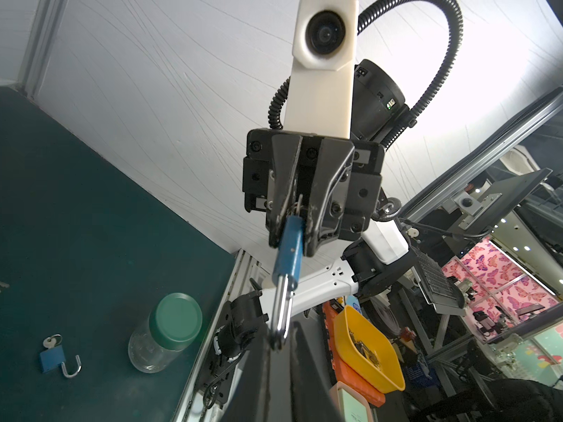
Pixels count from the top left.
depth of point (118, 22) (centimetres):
56
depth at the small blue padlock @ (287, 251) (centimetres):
10
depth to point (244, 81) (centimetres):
59
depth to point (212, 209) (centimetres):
75
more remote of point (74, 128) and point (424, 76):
point (74, 128)
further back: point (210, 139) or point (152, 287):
point (210, 139)
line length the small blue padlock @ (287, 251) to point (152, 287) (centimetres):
52
